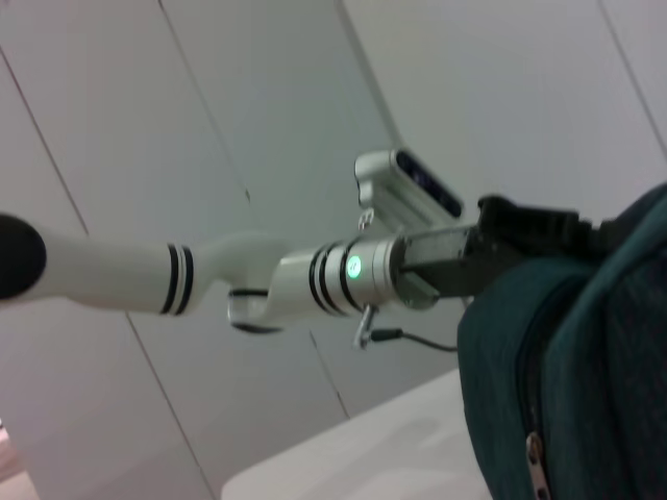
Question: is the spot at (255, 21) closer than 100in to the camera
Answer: Yep

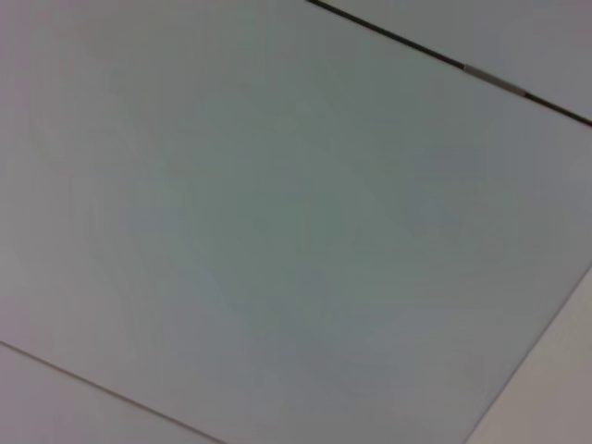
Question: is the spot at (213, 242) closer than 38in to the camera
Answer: Yep

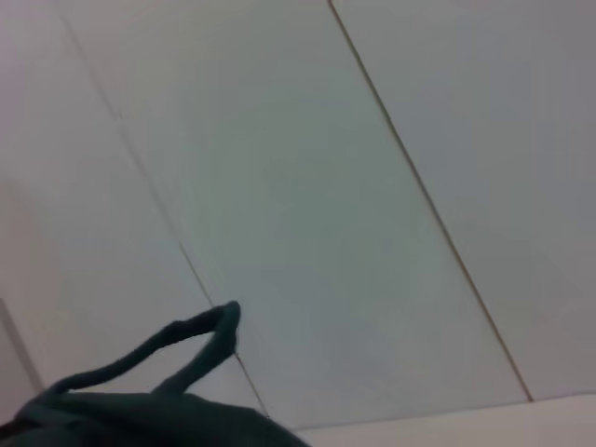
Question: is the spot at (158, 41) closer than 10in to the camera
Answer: Nope

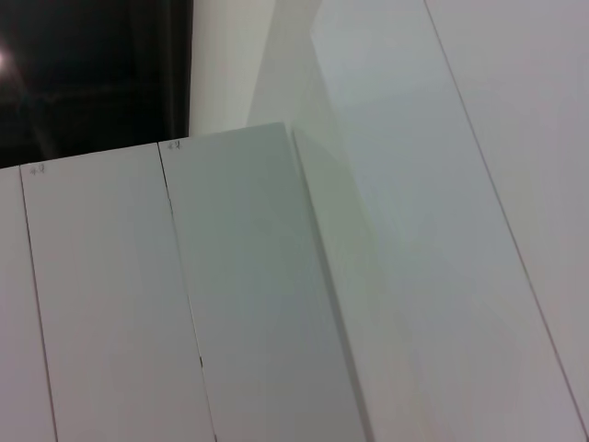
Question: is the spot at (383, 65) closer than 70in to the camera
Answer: Yep

